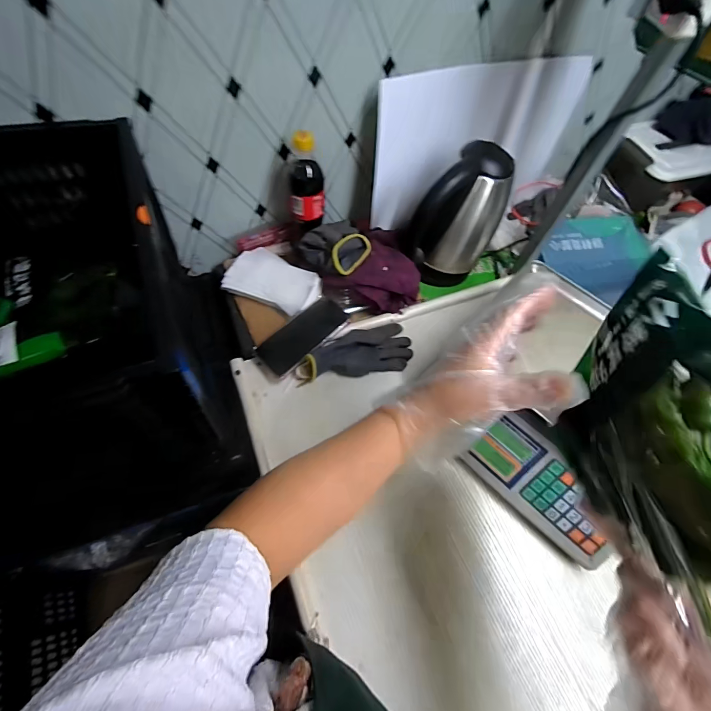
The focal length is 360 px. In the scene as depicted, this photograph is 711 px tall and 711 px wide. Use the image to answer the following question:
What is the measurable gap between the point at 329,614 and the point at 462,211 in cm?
64.1

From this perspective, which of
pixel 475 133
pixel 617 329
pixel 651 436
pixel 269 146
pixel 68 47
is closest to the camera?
pixel 651 436

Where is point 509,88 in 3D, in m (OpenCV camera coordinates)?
(0.271, -0.468, 0.632)

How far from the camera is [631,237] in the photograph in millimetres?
770

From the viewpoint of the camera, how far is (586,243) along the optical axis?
765 millimetres

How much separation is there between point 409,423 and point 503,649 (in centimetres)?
38.9

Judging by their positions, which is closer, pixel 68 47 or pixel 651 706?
pixel 651 706

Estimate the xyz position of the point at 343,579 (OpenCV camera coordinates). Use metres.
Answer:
(-0.015, 0.293, 0.472)

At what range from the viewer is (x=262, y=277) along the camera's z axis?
26.15 inches

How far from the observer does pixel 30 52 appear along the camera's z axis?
15.28 inches

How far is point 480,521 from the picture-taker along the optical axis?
20.35 inches

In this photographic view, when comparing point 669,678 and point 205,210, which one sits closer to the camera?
point 669,678

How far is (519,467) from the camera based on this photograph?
0.502 m

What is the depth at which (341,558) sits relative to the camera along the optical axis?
1.575 ft

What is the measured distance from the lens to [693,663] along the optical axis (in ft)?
0.840

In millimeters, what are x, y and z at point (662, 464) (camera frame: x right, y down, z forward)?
(216, 77, 253)

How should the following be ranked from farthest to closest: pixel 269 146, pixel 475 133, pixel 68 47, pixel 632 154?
pixel 632 154 → pixel 475 133 → pixel 269 146 → pixel 68 47

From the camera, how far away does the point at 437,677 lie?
439mm

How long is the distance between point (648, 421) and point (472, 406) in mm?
123

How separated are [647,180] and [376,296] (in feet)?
2.273

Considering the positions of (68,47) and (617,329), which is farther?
(68,47)

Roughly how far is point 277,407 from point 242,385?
6.9cm

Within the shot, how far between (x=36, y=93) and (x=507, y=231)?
83.7cm
